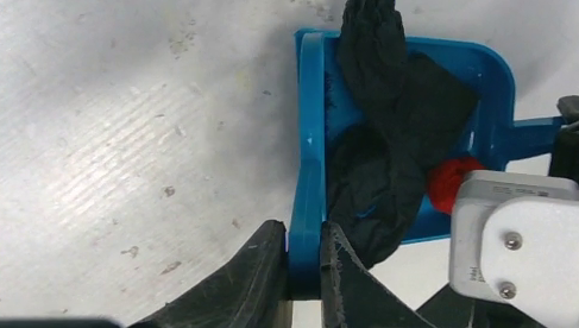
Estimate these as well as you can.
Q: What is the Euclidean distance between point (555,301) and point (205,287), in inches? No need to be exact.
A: roughly 5 in
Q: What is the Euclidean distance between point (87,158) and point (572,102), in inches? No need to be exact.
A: roughly 10 in
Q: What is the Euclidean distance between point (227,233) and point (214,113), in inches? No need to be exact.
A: roughly 3 in
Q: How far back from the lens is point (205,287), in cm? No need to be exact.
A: Close to 10 cm.
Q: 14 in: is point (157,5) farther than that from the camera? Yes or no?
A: No.
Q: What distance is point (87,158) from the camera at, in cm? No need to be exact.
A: Roughly 25 cm.
